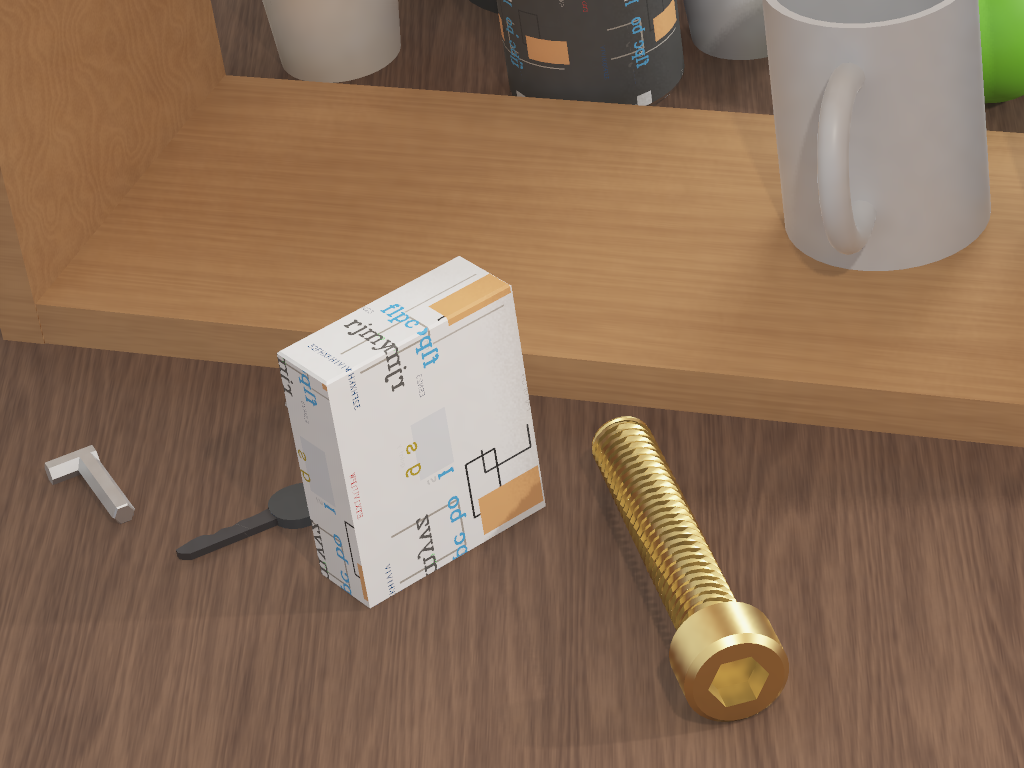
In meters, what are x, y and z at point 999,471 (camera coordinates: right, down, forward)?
(0.150, 0.027, 1.058)

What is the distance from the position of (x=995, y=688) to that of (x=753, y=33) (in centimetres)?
38.1

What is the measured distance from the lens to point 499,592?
3.414 ft

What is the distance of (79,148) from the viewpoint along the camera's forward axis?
1200 mm

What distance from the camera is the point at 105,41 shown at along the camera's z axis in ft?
3.97

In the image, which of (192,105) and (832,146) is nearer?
(832,146)

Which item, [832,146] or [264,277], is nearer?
[832,146]

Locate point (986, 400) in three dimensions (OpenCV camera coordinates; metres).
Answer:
(0.147, 0.005, 1.062)

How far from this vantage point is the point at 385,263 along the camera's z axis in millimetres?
1174

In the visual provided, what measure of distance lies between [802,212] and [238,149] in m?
0.23

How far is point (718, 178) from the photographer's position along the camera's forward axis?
1191 millimetres

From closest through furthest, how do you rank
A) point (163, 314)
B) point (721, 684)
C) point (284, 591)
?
point (721, 684), point (284, 591), point (163, 314)

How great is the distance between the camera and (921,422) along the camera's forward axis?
3.527ft

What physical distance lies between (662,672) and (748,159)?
0.26 meters

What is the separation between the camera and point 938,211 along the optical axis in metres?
1.12

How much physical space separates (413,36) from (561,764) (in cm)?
44.6

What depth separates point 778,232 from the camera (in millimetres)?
1157

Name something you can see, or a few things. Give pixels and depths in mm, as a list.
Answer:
- mug (879,128): 1099 mm
- box (413,429): 1024 mm
